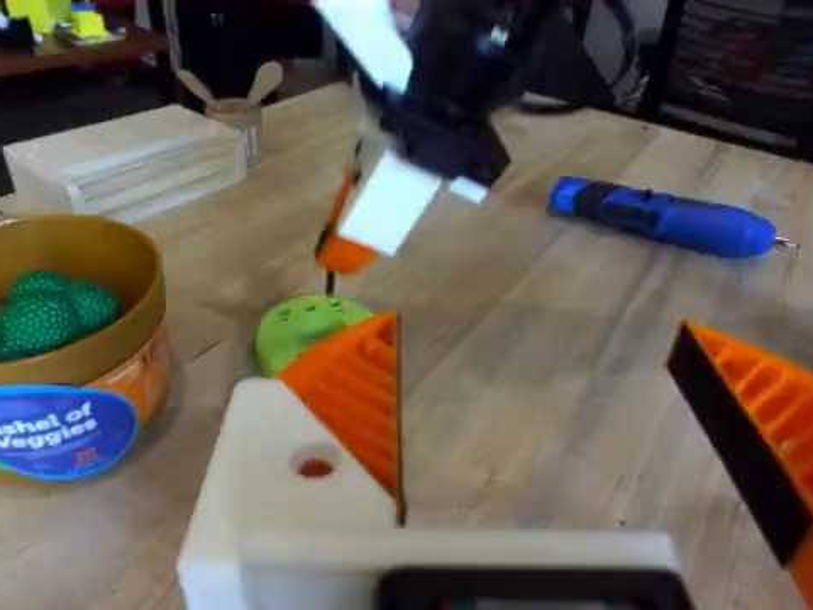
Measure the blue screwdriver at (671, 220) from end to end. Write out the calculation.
Actual size ~ 25.4 cm
Opposite edges: (551, 196), (796, 245)
Size in pixels = sqrt((796 - 551)**2 + (245 - 196)**2) = 250 px
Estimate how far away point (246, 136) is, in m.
0.645
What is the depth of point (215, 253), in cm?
53.3
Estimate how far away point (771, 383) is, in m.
0.141
